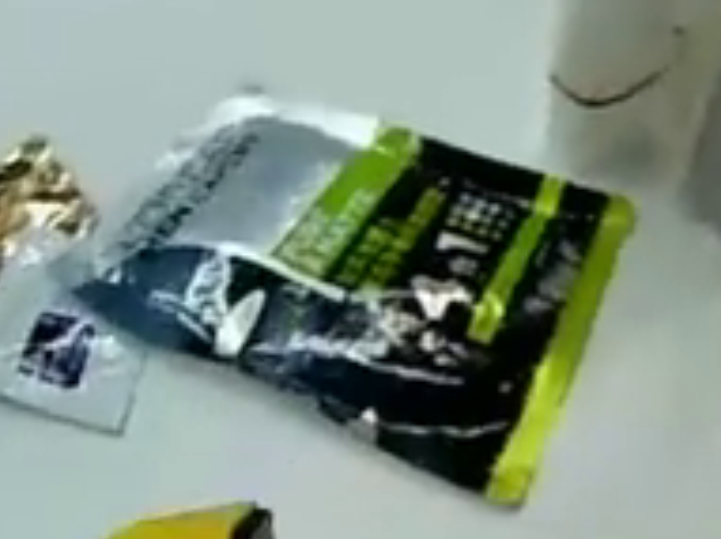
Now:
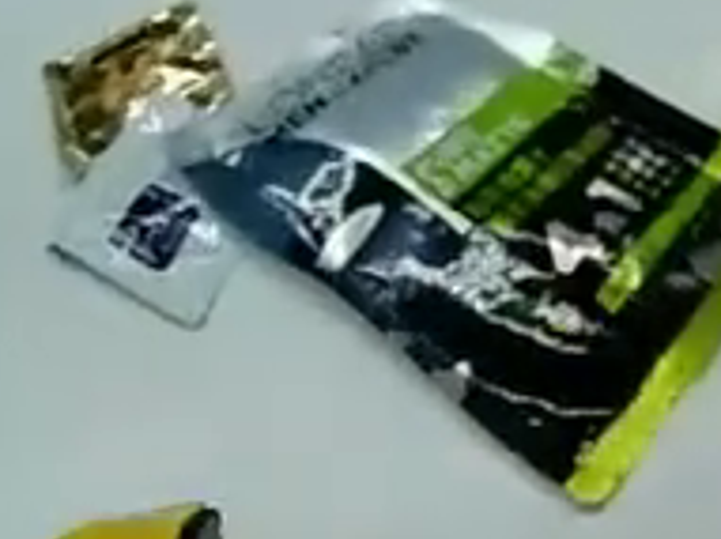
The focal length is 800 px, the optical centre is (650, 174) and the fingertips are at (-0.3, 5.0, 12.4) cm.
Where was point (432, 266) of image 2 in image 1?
[318, 334]
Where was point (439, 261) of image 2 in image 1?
[324, 329]
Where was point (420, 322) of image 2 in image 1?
[321, 384]
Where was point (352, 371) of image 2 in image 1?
[271, 438]
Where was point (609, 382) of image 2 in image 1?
[499, 401]
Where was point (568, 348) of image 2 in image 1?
[454, 380]
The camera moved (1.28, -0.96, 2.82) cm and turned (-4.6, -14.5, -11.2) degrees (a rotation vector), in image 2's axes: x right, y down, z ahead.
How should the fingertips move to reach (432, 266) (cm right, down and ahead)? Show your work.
In image 1: (318, 334)
Lens distortion: too large to triangulate
Depth ≈ 19.9 cm
Right of the camera ≈ -5.6 cm
Down from the camera ≈ 2.4 cm
Offset = (right, down, depth) - fingertips = (-5.6, 2.4, 19.9) - (-0.3, 5.0, 12.4) = (-5.3, -2.6, 7.5) cm
Would the fingertips close on that exact spot? no
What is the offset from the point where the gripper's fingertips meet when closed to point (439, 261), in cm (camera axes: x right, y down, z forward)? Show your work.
In image 1: (324, 329)
Lens distortion: too large to triangulate
Depth ≈ 20.0 cm
Right of the camera ≈ -5.4 cm
Down from the camera ≈ 2.3 cm
Offset = (right, down, depth) - fingertips = (-5.4, 2.3, 20.0) - (-0.3, 5.0, 12.4) = (-5.1, -2.7, 7.6) cm
Would the fingertips close on that exact spot? no
